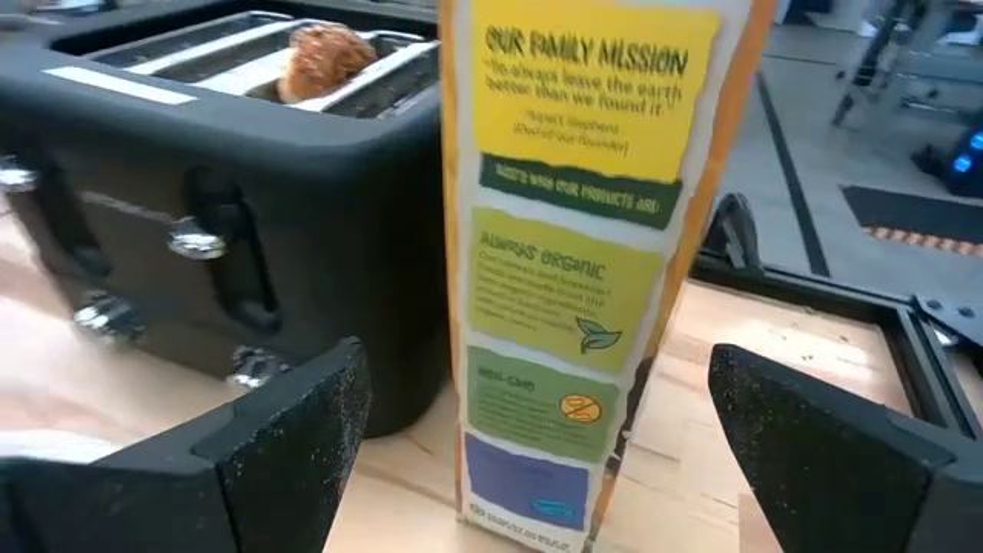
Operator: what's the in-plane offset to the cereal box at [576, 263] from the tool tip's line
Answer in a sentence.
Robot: The offset is 1.0 cm right and 1.5 cm up.
